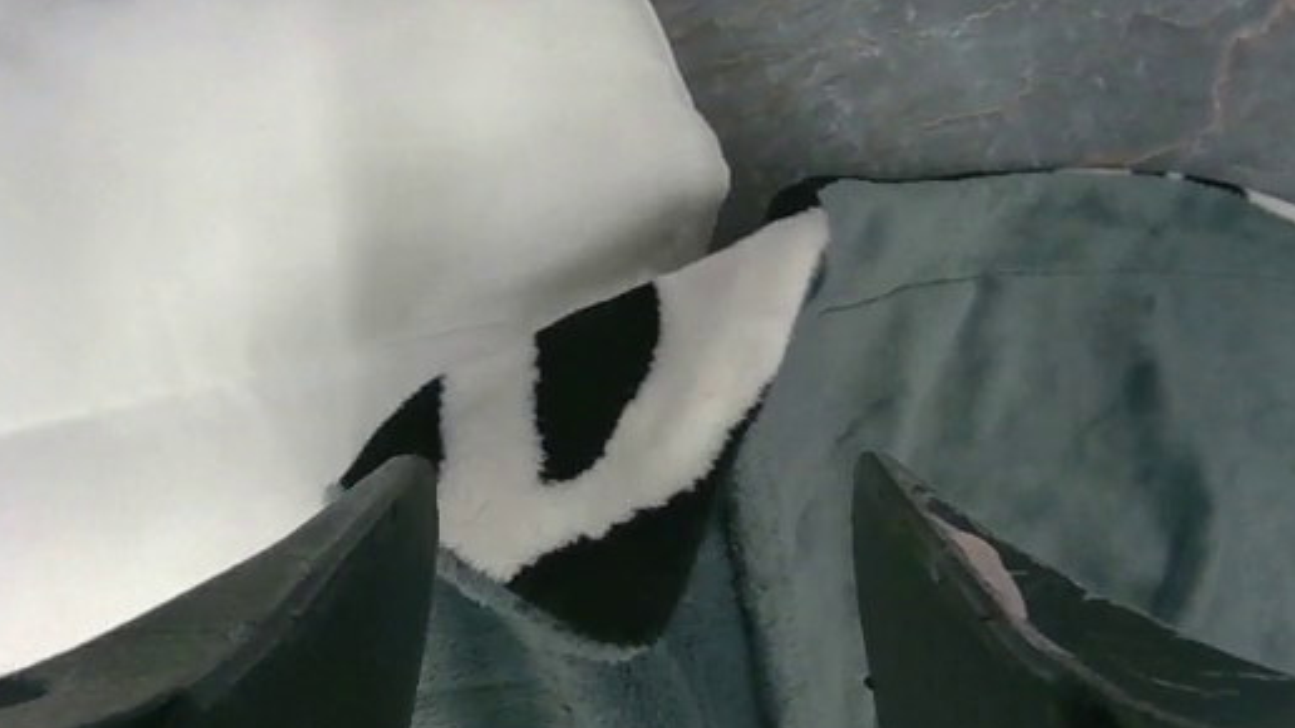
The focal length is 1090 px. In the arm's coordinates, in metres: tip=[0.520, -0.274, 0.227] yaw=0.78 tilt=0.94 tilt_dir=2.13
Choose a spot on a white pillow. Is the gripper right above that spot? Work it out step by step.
White pillow: pixel (41, 252)
Spot straight below the gripper: (547, 447)
Error right in the picture ≈ -0.101 m
Error up in the picture ≈ 0.041 m
Picture right, in the arm's axes = (cos(yaw), sin(yaw)) = (cos(0.78), sin(0.78)) = (0.711, 0.703)
Picture up, in the arm's axes = (-sin(yaw), cos(yaw)) = (-0.703, 0.711)
Move = error right × picture right + error up × picture up = -0.101 × (0.711, 0.703) + 0.041 × (-0.703, 0.711) = (-0.101, -0.042) m
New position = tip + move = (0.520, -0.274) + (-0.101, -0.042) = (0.419, -0.316) m
Distance to move = √((-0.101)² + (-0.042)²) = 0.109 m
Lined up (within 0.02 m)? 0.109 ≥ 0.02, so no
